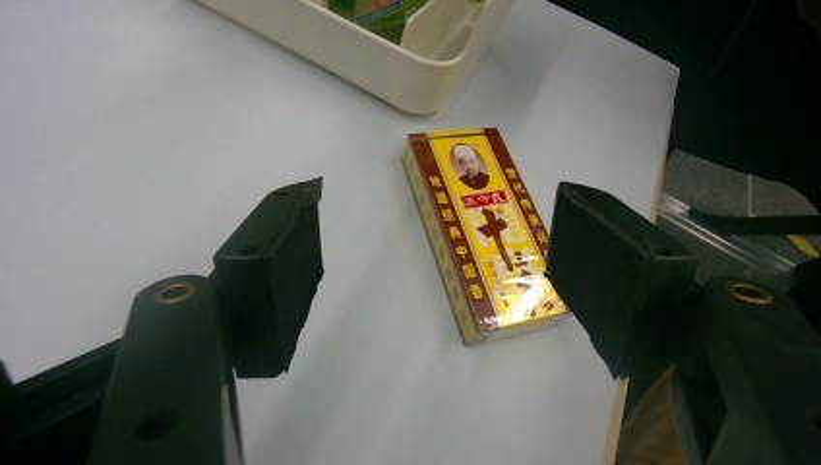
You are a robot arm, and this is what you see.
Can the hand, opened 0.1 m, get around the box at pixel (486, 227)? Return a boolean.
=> true
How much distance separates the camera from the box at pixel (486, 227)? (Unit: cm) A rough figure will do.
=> ~22 cm
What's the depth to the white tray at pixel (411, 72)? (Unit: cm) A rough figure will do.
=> ~24 cm
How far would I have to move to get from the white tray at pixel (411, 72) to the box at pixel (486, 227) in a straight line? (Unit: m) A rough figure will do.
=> ~0.10 m
